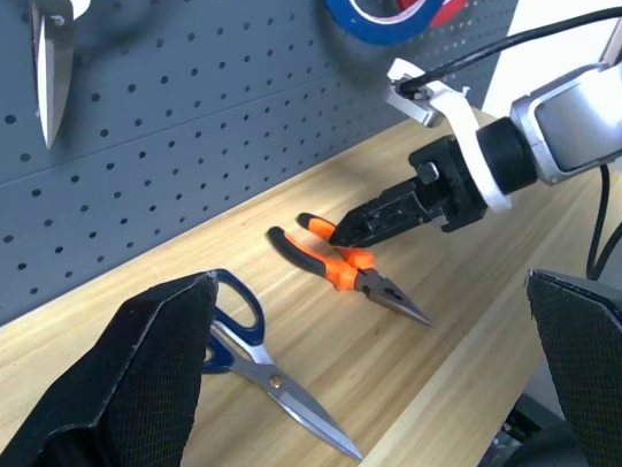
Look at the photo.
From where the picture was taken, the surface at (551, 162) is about 27.5 cm away.
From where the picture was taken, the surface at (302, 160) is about 50.8 cm away.
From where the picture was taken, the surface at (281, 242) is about 39.3 cm away.
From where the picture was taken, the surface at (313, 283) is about 37.4 cm away.
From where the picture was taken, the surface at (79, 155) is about 31.4 cm away.
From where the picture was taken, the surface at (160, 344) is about 7.5 cm away.
